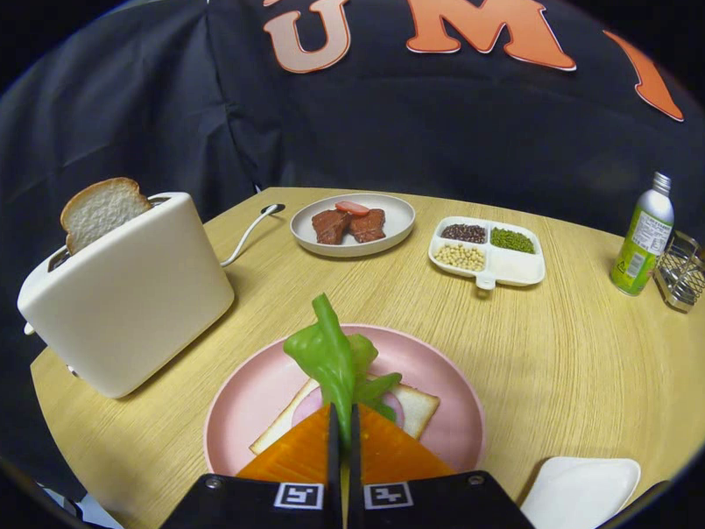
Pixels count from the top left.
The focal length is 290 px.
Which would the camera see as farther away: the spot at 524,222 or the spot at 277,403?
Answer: The spot at 524,222
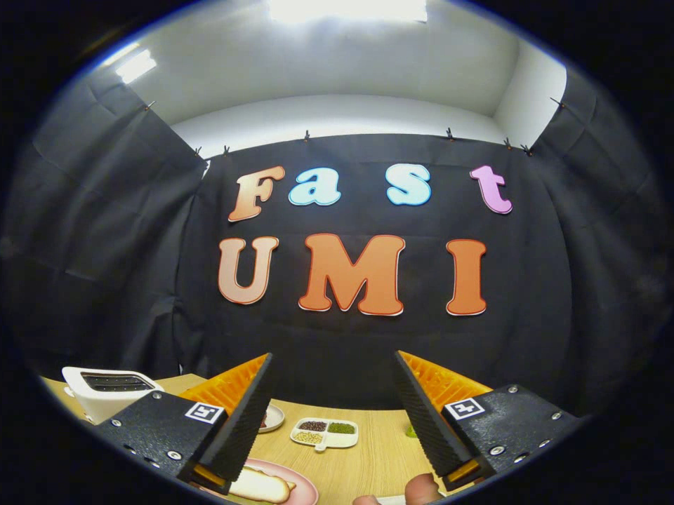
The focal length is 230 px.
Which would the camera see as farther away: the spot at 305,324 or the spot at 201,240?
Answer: The spot at 201,240
